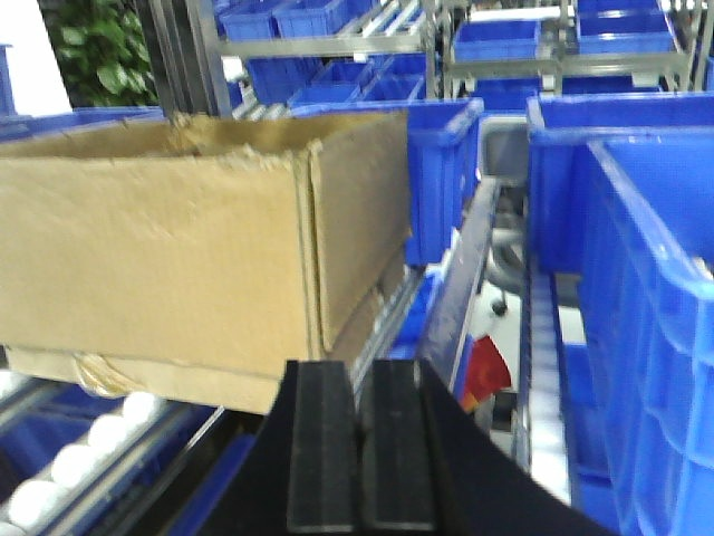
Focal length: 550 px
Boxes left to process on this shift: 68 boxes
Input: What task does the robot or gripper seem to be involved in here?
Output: It seems to be handling or sorting items among boxes and bins on a conveyor line.
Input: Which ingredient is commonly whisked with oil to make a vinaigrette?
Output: Vinegar
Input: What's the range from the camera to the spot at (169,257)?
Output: 0.384 m
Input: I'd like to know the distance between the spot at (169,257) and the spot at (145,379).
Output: 0.115 m
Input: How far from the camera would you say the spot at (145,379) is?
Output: 0.437 m
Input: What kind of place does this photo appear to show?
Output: It appears to be a warehouse or similar work area with conveyors and many plastic bins.
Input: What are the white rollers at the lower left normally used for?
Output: Moving boxes along a conveyor
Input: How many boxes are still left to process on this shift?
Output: There are 68 boxes left to process.
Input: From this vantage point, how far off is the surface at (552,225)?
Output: 0.649 m
